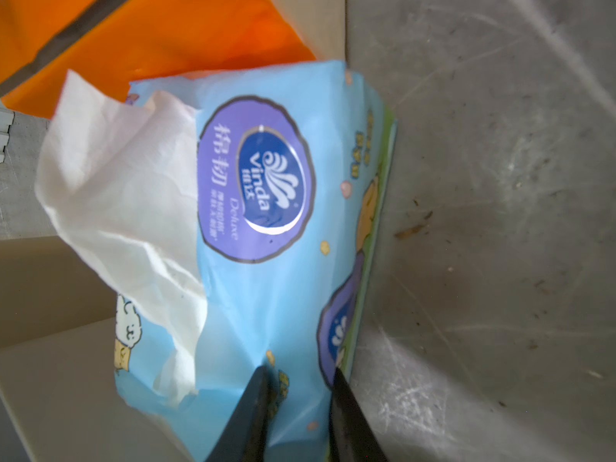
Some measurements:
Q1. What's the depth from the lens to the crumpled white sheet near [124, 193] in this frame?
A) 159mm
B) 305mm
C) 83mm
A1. C

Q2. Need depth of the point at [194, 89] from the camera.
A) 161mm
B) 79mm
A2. B

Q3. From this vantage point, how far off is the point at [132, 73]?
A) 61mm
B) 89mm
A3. B

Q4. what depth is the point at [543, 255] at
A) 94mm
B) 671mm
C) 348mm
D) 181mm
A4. A

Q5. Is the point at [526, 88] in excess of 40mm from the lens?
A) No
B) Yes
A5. B

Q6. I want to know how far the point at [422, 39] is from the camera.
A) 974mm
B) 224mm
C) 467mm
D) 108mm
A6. D

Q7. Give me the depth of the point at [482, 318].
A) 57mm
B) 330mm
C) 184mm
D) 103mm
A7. D

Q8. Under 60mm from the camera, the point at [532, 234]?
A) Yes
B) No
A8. B

